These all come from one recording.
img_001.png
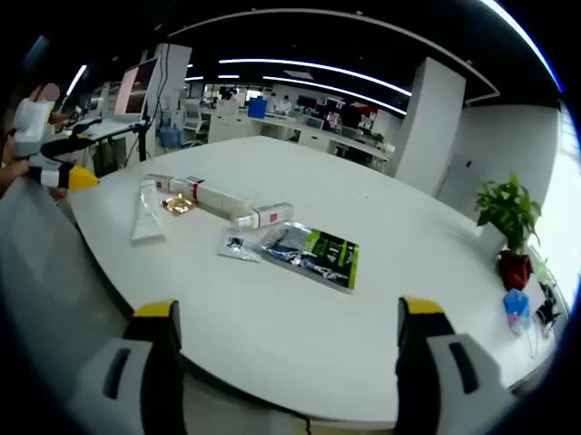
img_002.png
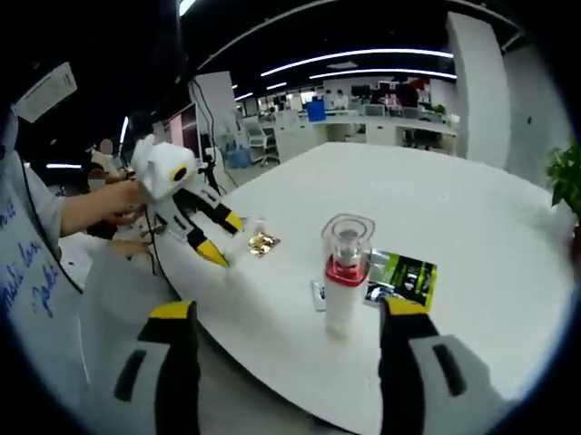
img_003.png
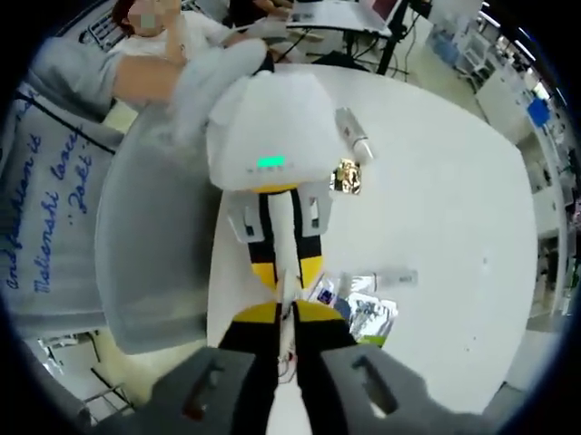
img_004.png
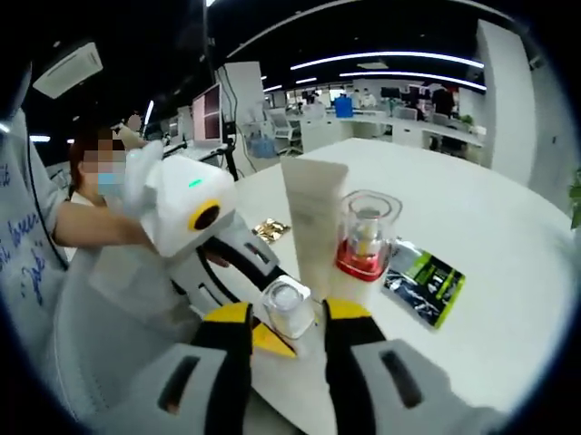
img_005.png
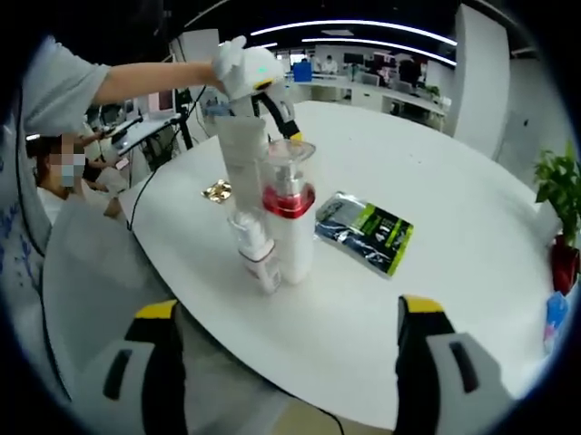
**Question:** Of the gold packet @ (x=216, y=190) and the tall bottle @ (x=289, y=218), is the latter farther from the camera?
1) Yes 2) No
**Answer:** 2)

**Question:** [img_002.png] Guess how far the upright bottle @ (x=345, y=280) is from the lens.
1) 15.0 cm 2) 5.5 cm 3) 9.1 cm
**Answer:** 1)

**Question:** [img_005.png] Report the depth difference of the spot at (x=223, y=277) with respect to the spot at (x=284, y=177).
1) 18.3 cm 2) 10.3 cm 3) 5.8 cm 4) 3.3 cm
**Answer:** 2)

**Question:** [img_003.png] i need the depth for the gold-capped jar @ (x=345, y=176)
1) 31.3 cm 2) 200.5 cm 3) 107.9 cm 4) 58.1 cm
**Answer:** 1)

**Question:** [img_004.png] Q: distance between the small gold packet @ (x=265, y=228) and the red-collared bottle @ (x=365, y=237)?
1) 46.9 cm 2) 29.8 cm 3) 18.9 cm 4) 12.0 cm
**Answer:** 2)

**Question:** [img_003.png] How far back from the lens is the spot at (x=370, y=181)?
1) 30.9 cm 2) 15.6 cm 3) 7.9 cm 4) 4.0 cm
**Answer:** 1)

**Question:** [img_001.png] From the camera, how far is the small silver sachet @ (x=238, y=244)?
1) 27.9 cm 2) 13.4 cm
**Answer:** 1)

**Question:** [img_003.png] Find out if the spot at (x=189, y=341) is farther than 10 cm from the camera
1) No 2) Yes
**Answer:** 2)

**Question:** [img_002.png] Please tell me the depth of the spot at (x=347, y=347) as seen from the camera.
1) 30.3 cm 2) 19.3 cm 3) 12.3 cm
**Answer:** 2)

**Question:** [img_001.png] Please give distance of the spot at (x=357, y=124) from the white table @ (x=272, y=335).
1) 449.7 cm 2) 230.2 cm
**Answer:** 1)

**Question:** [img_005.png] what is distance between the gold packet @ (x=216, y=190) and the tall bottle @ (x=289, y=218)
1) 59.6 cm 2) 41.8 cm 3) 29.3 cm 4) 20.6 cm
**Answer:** 3)

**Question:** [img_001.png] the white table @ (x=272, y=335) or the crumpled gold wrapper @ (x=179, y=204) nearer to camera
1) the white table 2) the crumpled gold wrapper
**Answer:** 1)

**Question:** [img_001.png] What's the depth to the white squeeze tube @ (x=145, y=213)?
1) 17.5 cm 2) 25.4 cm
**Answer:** 2)

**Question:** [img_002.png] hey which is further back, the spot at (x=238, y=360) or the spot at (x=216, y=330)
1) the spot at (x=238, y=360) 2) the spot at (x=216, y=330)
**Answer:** 2)

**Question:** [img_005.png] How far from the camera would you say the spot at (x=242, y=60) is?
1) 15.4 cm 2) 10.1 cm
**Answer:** 1)

